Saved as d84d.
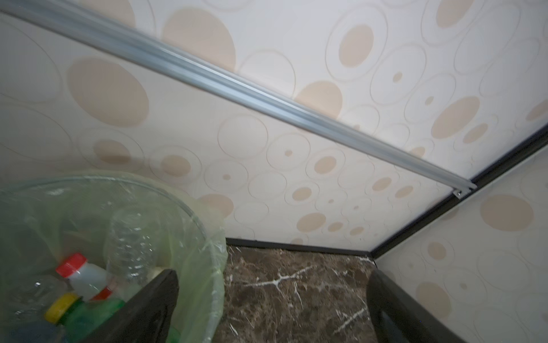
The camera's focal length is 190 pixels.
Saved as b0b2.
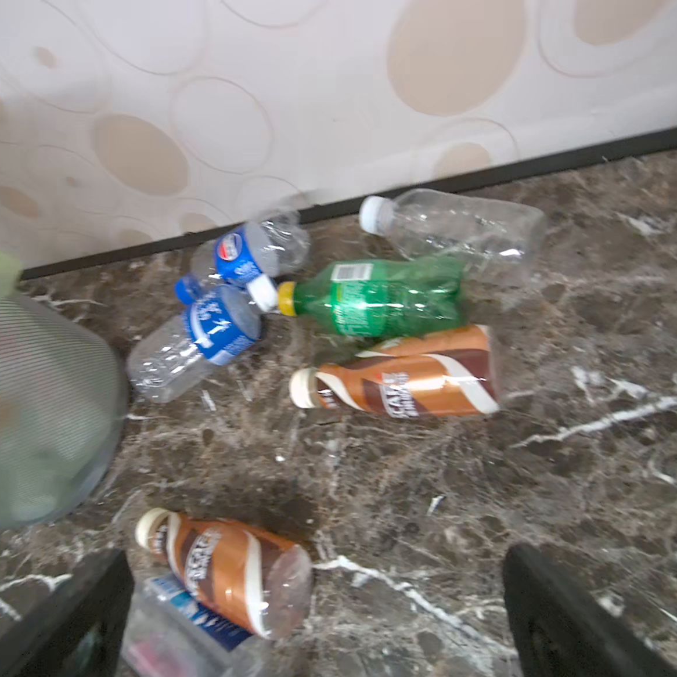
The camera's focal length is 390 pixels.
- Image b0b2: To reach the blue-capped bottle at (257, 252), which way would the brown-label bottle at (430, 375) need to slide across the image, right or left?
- Left
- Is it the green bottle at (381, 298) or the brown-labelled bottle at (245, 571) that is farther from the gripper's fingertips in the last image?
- The green bottle
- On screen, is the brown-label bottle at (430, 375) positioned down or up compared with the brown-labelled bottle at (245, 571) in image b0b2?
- Up
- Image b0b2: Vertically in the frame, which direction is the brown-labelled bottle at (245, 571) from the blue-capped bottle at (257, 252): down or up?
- Down
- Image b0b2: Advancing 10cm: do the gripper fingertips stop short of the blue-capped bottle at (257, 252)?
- Yes
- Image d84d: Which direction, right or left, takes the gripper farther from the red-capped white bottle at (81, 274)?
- Right
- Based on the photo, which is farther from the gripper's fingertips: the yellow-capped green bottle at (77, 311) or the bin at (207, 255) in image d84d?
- The yellow-capped green bottle
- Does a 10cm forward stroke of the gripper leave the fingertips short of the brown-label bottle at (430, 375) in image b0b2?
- Yes
